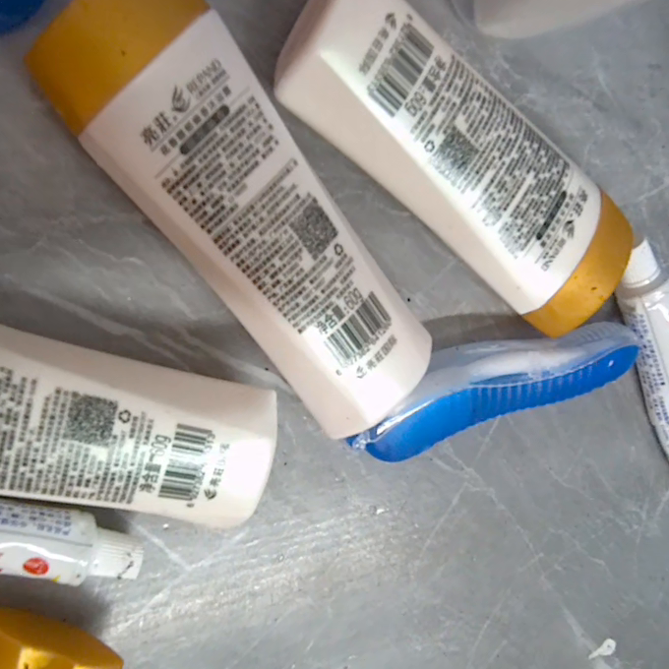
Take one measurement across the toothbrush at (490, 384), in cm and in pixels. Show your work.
Real size ≈ 2.4 cm
Edges: (475, 342), (502, 415)
Apparent size = √((502 − 475)² + (415 − 342)²) = 78 px
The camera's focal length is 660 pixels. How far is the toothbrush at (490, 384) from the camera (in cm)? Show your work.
Distance = focal length × real size / apparent size = 660 × 2.4 / 78 = 20.3 cm
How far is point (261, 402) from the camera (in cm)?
17.0
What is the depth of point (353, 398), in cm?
17.7
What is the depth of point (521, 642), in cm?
25.3
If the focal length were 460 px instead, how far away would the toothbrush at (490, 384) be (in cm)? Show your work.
Distance = focal length × real size / apparent size = 460 × 2.4 / 78 = 14.2 cm
